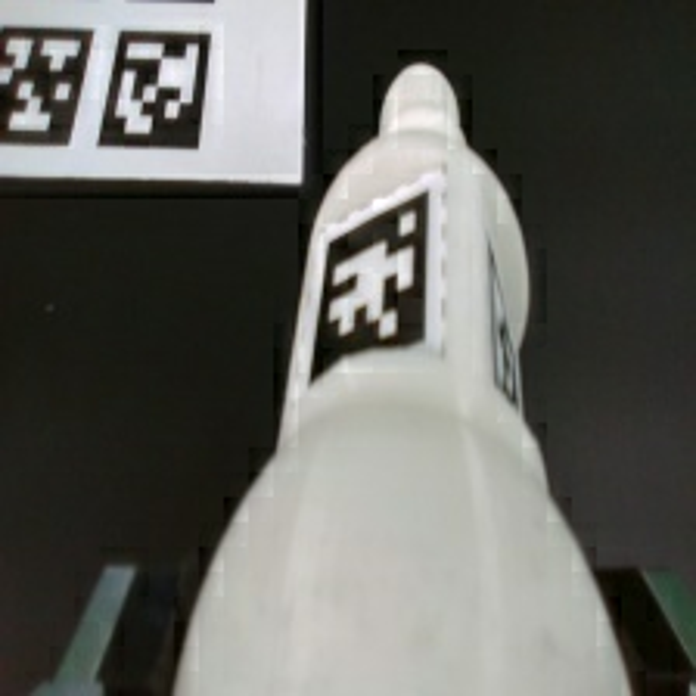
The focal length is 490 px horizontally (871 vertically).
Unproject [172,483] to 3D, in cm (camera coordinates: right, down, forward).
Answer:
(-6.8, 3.0, 18.6)

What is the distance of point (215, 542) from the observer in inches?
7.07

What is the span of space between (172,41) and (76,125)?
55 millimetres

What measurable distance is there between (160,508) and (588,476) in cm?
16.5

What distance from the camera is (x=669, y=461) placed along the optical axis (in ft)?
0.652

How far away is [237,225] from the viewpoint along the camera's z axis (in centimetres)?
22.8

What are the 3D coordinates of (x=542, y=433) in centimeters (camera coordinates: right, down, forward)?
(7.7, 2.1, 20.0)

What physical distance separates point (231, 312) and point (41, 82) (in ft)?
0.425

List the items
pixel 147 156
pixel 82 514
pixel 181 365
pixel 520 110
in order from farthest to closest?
pixel 520 110 → pixel 147 156 → pixel 181 365 → pixel 82 514

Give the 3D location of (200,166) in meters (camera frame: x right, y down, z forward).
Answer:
(-0.074, -0.048, 0.238)

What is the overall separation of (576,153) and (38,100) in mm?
272

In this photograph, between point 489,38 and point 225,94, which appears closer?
point 225,94

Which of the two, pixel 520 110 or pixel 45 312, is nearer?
pixel 45 312

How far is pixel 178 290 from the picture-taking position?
215 millimetres

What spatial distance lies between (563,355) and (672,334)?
0.052 meters

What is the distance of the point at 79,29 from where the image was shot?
263mm

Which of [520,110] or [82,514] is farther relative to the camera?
[520,110]

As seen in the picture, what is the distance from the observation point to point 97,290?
0.696 ft

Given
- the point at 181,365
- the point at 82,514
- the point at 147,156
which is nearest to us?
the point at 82,514

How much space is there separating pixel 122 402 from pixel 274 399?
6.0 centimetres

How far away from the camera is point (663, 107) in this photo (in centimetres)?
26.8

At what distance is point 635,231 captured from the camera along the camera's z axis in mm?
238

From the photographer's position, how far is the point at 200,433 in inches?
7.60
